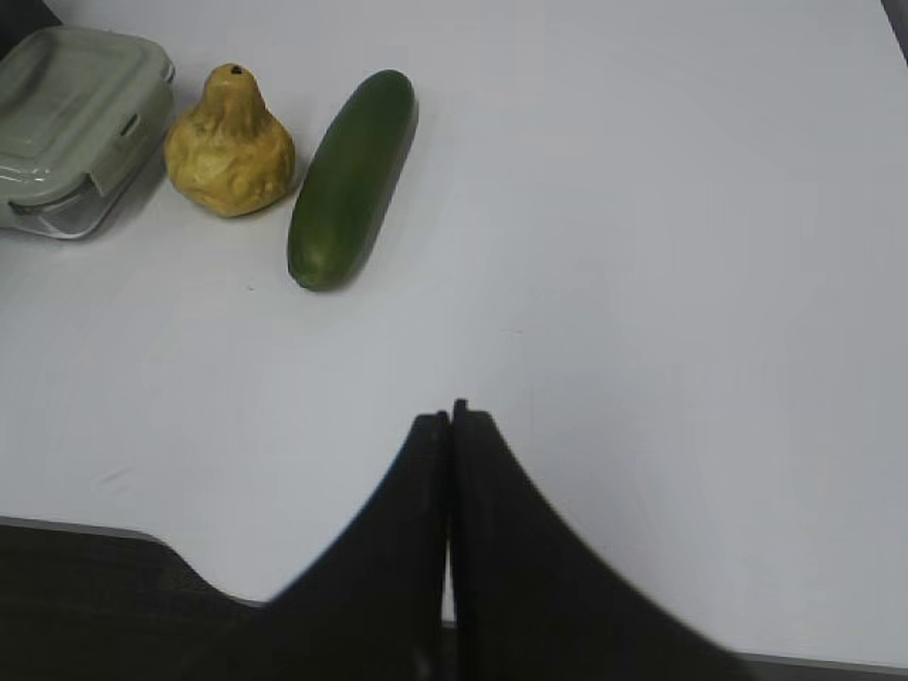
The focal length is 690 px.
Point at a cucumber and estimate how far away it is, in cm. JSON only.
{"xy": [353, 176], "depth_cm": 41.1}
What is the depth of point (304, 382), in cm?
37.8
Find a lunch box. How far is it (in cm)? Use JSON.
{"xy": [74, 119], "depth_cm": 40.2}
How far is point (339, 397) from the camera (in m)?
0.373
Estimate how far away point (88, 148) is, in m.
0.393
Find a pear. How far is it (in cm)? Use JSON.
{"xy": [230, 142], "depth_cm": 39.8}
